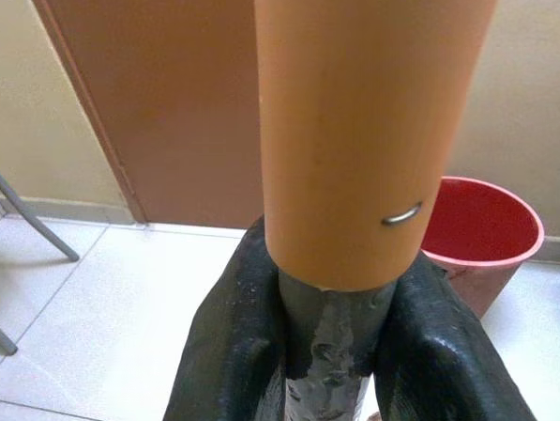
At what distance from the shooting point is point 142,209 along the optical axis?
48.36 inches

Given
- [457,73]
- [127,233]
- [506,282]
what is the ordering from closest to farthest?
[457,73], [506,282], [127,233]

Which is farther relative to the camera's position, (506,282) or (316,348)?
(506,282)

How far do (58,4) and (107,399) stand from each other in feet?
2.90

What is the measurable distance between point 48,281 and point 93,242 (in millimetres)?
167

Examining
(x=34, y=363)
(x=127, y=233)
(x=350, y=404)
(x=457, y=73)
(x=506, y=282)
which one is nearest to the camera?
(x=457, y=73)

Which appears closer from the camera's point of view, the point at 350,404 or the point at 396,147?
the point at 396,147

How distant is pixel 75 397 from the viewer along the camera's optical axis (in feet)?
2.80

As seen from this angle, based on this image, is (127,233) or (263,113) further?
(127,233)

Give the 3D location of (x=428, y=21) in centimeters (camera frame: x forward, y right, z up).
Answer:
(4.5, 1.8, 2.2)

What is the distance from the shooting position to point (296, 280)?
0.199 feet

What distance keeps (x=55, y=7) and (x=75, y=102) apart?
23.1cm

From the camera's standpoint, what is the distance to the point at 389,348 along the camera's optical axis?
0.07m

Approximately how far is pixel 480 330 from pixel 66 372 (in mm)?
1057

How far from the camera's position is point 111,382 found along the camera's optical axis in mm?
872

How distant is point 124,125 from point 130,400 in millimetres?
677

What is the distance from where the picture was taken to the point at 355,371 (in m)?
0.07

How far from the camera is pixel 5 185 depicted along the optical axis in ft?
3.22

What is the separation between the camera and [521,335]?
33.60 inches

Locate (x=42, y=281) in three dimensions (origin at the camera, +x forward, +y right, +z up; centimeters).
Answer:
(111.3, -68.5, -20.5)

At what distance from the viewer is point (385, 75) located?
48 mm

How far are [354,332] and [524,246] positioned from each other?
843mm

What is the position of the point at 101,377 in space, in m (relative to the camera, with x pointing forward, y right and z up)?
(0.881, -0.410, -0.383)
